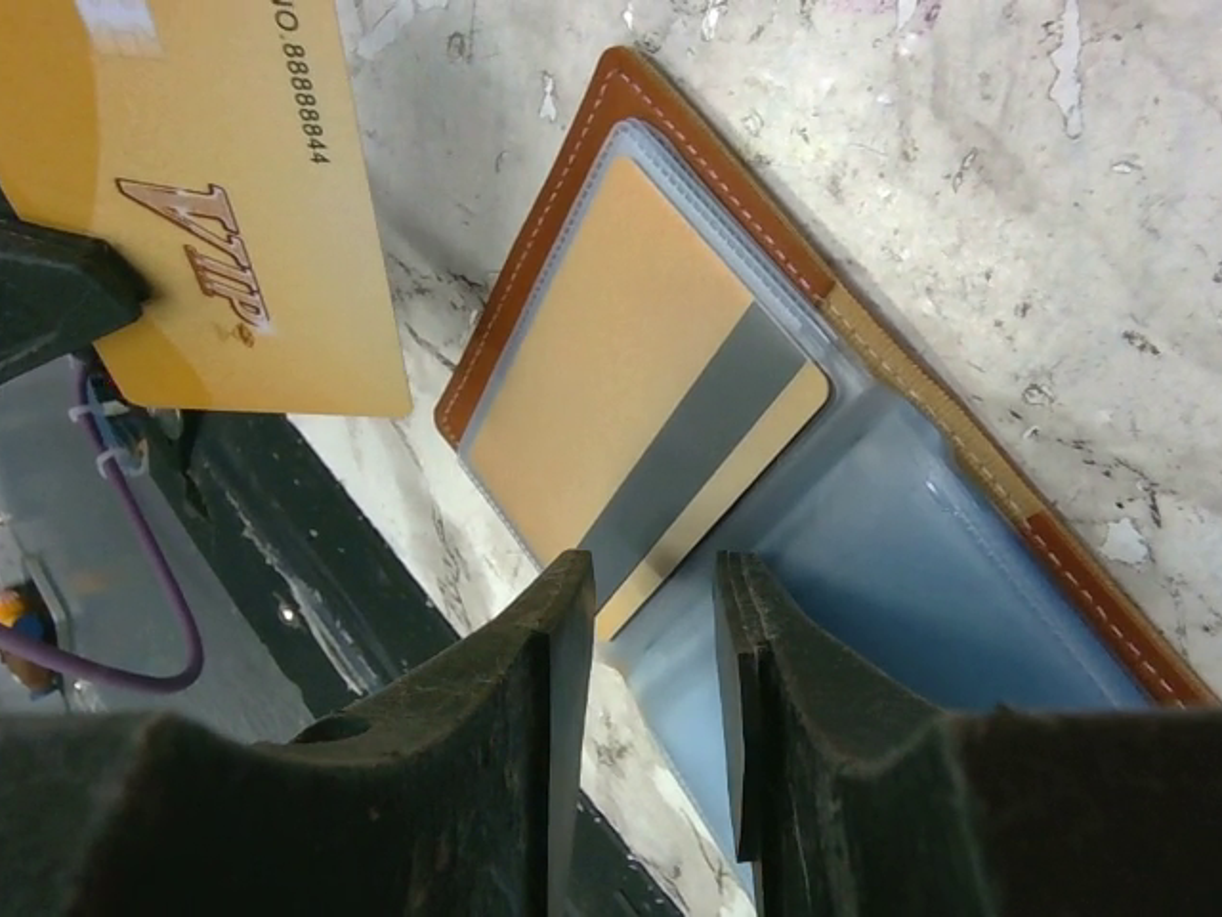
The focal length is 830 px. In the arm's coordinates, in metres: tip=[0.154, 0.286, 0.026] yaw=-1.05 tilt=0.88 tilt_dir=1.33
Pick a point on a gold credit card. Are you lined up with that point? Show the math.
Gold credit card: pixel (157, 115)
Spot straight below the gripper: (679, 555)
Error right in the image ≈ -0.044 m
Error up in the image ≈ 0.075 m
Image right, in the arm's axes = (cos(yaw), sin(yaw)) = (cos(-1.05), sin(-1.05)) = (0.498, -0.867)
Image up, in the arm's axes = (-sin(yaw), cos(yaw)) = (0.867, 0.498)
Move = error right × image right + error up × image up = -0.044 × (0.498, -0.867) + 0.075 × (0.867, 0.498) = (0.043, 0.075) m
Goal = tip + move = (0.154, 0.286) + (0.043, 0.075) = (0.197, 0.361) m
Distance to move = √(0.043² + 0.075²) = 0.086 m
Lined up (within 0.02 m)? 0.086 ≥ 0.02, so no
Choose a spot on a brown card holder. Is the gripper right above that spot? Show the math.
Brown card holder: pixel (631, 90)
Spot straight below the gripper: (679, 555)
Error right in the image ≈ -0.012 m
Error up in the image ≈ 0.080 m
Image right, in the arm's axes = (cos(yaw), sin(yaw)) = (cos(-1.05), sin(-1.05)) = (0.498, -0.867)
Image up, in the arm's axes = (-sin(yaw), cos(yaw)) = (0.867, 0.498)
Move = error right × image right + error up × image up = -0.012 × (0.498, -0.867) + 0.080 × (0.867, 0.498) = (0.063, 0.050) m
Goal = tip + move = (0.154, 0.286) + (0.063, 0.050) = (0.217, 0.336) m
Distance to move = √(0.063² + 0.050²) = 0.080 m
Lined up (within 0.02 m)? 0.080 ≥ 0.02, so no
